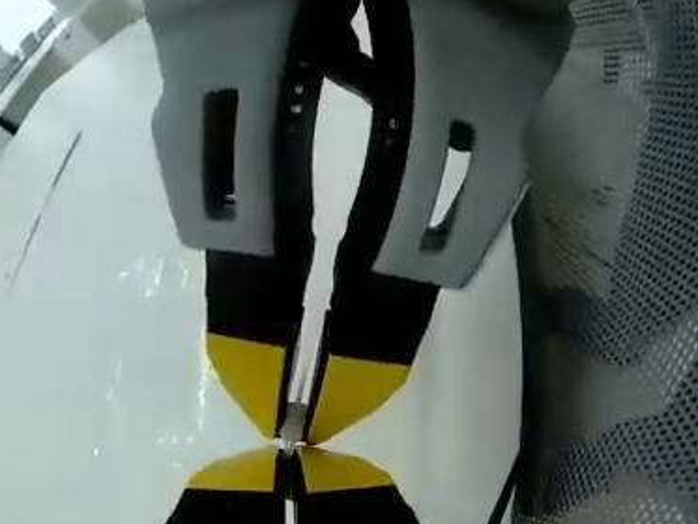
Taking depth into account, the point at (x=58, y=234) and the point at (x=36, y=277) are 6.3 centimeters apart.
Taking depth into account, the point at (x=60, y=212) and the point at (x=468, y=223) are 53.2 centimeters apart.
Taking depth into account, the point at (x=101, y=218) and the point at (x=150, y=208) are 8.7 centimeters apart.
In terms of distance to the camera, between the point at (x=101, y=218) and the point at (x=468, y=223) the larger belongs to the point at (x=101, y=218).
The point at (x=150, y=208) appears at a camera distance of 33.5 centimeters.
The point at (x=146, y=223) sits 32.7 centimeters from the camera.
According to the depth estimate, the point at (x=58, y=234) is 39.6 centimeters from the camera.
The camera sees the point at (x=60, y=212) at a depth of 42.2 centimeters.
